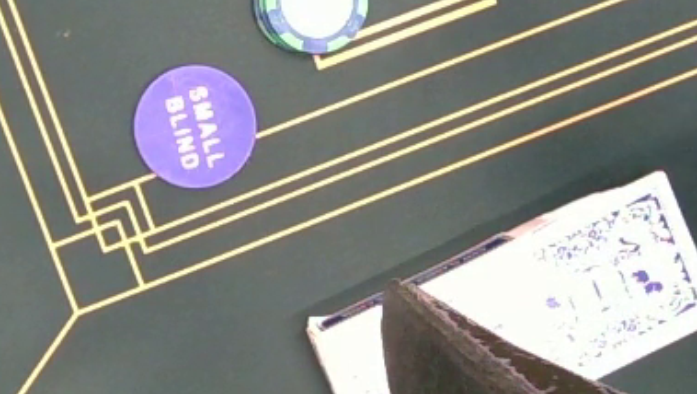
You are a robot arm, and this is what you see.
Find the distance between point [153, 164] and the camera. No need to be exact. 12 inches.
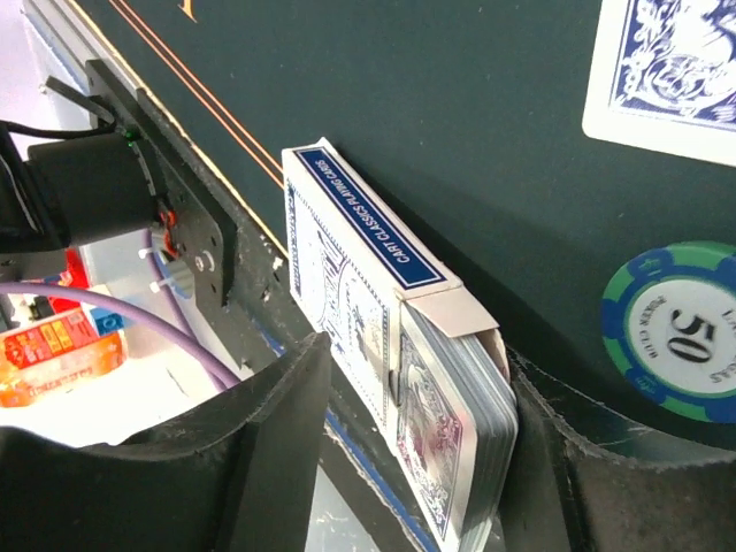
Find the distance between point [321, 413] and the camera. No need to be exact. 6 inches.
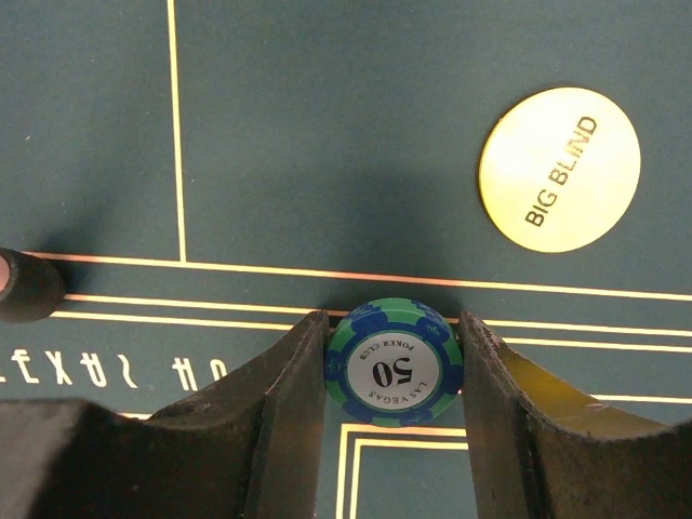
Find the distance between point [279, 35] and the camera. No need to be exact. 5 inches.
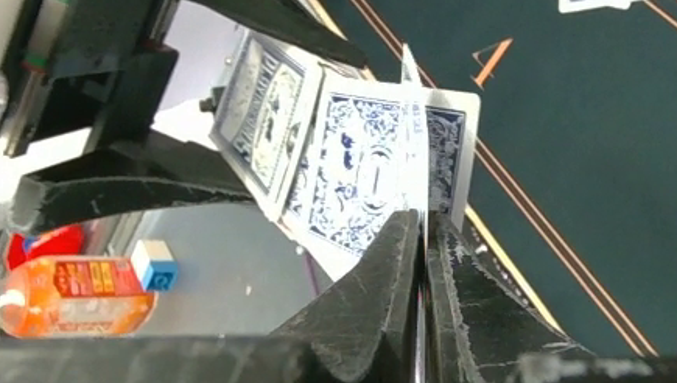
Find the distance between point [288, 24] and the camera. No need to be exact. 11 inches.
